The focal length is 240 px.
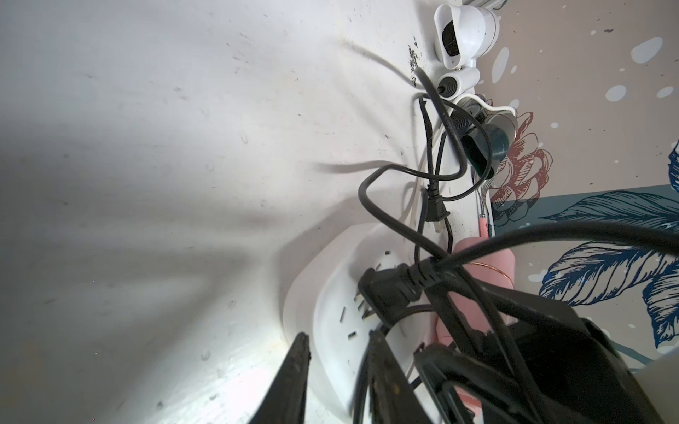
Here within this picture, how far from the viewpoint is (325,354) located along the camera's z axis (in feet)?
0.379

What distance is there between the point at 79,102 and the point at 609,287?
2.277ft

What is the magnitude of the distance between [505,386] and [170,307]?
0.436ft

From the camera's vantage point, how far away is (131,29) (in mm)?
96

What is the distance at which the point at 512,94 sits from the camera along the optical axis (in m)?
0.509

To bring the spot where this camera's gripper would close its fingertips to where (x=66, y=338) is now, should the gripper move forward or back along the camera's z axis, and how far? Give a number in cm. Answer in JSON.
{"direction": "back", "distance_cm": 1.7}

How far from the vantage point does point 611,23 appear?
0.401 metres

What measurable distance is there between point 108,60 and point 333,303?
134 mm

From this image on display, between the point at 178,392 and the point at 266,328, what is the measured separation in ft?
0.137

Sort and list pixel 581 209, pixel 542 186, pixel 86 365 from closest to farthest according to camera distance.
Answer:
1. pixel 86 365
2. pixel 581 209
3. pixel 542 186

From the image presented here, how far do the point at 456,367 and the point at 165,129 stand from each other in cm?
14.9

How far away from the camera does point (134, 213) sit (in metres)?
0.092

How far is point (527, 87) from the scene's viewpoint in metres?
0.488

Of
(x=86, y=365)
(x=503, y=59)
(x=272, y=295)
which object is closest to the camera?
(x=86, y=365)

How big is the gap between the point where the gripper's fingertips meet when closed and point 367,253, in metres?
0.056

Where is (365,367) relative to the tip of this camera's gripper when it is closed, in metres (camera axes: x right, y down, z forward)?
(0.015, 0.033, 0.037)

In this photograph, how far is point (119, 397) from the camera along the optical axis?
3.37 inches

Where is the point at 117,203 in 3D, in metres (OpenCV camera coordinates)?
(-0.082, -0.001, 0.089)

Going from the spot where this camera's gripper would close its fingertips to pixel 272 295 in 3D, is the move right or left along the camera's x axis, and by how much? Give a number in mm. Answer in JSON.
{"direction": "left", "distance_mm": 36}

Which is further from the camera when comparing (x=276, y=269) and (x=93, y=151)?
(x=276, y=269)

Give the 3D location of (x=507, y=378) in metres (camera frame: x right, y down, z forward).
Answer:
(0.064, 0.060, 0.090)

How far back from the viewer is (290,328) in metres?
0.127

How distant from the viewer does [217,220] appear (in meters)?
0.113

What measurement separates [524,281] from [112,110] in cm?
68.1

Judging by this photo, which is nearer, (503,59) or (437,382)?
(437,382)

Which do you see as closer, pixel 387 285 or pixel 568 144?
pixel 387 285

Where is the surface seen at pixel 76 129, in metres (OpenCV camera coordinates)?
(-0.091, -0.025, 0.083)
